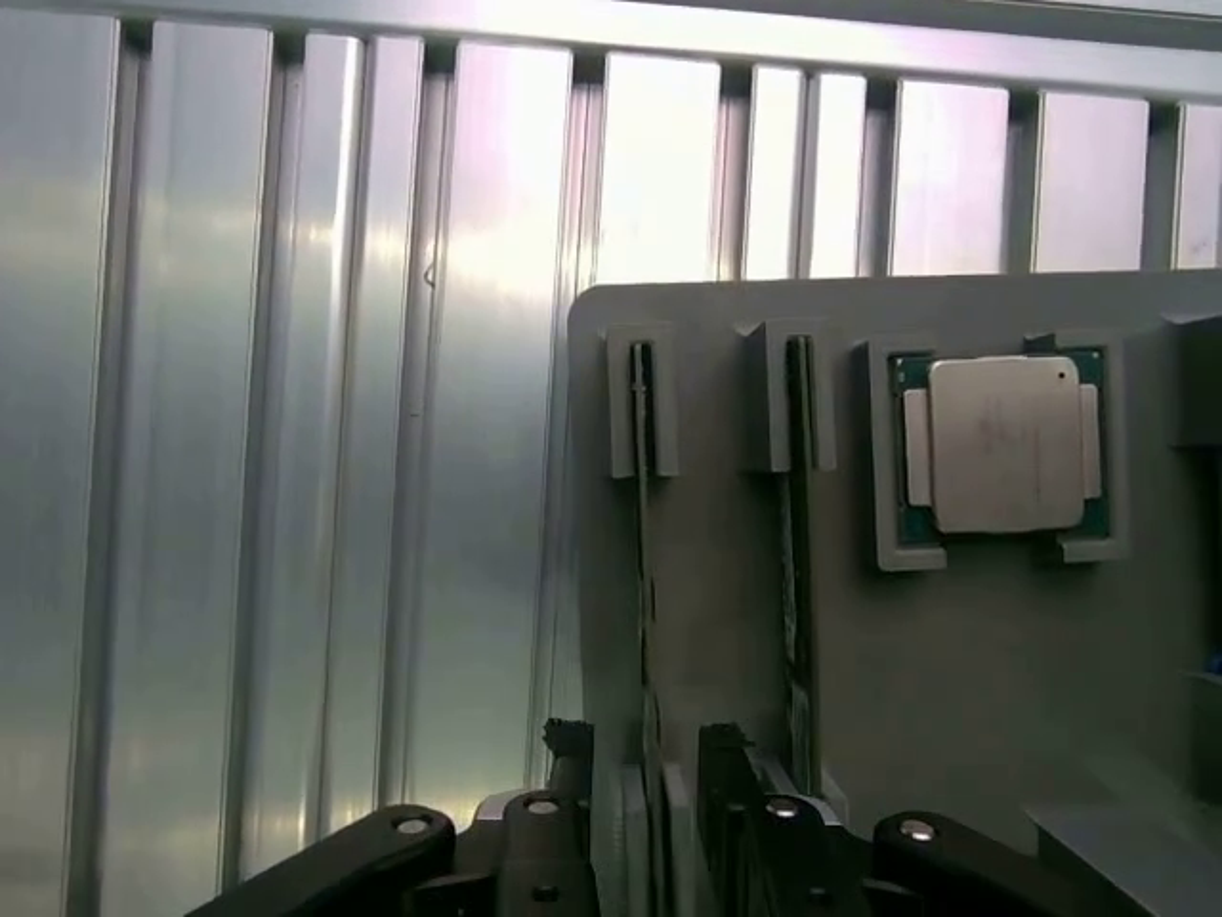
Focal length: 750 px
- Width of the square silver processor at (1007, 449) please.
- Best guess: 3.9 cm.
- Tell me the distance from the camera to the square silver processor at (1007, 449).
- Depth: 18.2 cm.
